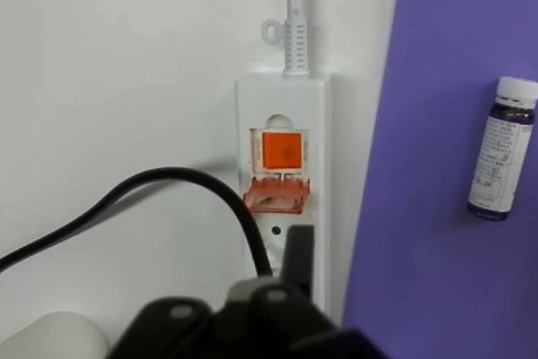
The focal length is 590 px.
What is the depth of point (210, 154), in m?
0.36
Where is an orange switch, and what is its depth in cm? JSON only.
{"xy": [282, 149], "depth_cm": 31.9}
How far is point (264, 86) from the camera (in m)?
0.31
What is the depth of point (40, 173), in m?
0.38
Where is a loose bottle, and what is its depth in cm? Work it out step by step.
Position in the image: (500, 159)
Endpoints: (486, 219), (521, 79)
Span in pixels = √((521 − 486)² + (219 − 79)²) = 144 px
True span ≈ 7.8 cm
Depth = focal length × true span ÷ span in pixels = 590 × 7.8 ÷ 144 = 32.0 cm
